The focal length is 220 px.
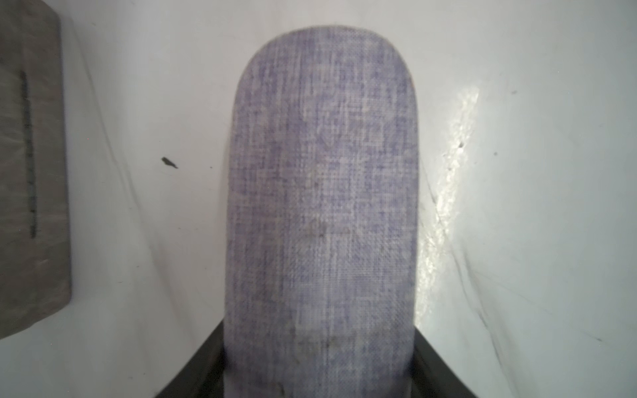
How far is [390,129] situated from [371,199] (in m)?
0.021

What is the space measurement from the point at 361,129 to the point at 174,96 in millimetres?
107

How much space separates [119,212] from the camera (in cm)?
12.4

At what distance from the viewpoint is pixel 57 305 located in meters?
0.122

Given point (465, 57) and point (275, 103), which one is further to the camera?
point (465, 57)

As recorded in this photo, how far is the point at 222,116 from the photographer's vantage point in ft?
0.380

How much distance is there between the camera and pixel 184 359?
12.1cm

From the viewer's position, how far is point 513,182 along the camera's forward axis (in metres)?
0.102

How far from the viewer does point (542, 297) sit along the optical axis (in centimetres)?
10.2

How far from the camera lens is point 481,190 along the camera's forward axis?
0.104m

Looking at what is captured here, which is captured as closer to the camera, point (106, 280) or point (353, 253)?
point (353, 253)

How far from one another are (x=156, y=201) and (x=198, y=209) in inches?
0.96

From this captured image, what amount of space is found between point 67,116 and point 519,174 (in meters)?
0.237

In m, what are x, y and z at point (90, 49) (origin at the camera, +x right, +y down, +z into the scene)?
(-0.124, -0.075, 0.123)

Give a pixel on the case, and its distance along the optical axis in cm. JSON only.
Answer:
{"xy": [320, 192], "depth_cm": 6.4}

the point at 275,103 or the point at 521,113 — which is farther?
the point at 521,113

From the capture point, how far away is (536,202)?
0.101 m

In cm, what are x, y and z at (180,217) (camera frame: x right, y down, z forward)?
(-7.2, 1.2, 12.0)
